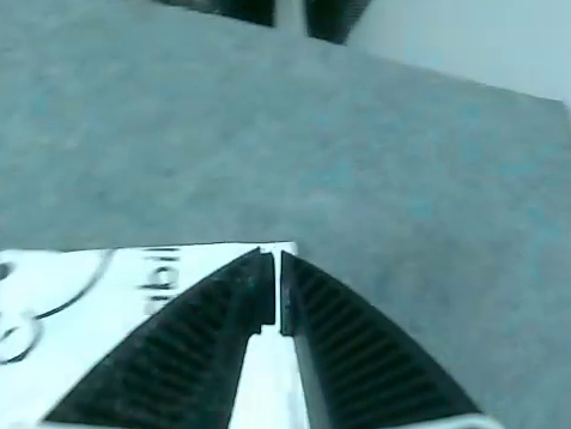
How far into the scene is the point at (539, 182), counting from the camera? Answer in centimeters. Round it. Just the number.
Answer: 46
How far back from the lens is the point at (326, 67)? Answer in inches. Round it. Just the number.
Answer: 17
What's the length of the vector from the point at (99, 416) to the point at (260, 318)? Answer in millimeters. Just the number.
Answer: 47
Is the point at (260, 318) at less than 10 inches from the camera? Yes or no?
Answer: yes
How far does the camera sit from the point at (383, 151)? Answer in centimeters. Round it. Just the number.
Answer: 42
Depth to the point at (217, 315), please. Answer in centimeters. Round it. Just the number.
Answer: 11
